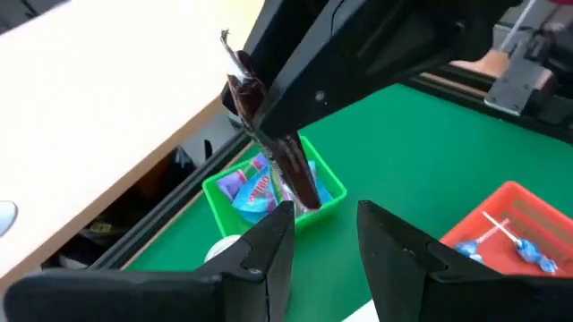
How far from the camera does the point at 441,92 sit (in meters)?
0.49

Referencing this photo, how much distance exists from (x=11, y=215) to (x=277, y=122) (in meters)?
0.53

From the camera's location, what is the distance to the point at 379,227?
8.0 centimetres

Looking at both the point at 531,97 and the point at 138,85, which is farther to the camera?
the point at 138,85

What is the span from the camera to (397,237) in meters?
0.07

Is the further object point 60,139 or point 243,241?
point 60,139

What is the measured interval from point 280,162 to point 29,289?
0.08 meters

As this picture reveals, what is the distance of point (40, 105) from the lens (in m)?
0.58

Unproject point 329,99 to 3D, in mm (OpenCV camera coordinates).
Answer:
(14, -22, 99)

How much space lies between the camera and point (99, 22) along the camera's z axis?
2.549 ft

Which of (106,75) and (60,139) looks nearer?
(60,139)

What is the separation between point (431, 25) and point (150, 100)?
55.4 centimetres

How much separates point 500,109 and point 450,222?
0.21 m

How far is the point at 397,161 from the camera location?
430 millimetres

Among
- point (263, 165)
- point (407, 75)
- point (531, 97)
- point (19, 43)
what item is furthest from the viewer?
point (19, 43)

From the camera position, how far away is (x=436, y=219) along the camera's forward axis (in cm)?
37.2

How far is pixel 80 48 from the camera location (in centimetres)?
70.4

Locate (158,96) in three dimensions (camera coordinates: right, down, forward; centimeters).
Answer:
(-25.2, -13.0, 55.5)

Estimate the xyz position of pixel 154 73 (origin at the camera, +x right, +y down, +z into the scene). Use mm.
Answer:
(-280, -188, 601)

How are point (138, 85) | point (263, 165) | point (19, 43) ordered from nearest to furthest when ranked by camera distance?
1. point (263, 165)
2. point (138, 85)
3. point (19, 43)

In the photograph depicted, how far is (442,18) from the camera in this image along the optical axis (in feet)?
0.31

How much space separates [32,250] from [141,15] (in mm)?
646

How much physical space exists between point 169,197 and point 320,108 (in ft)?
1.24
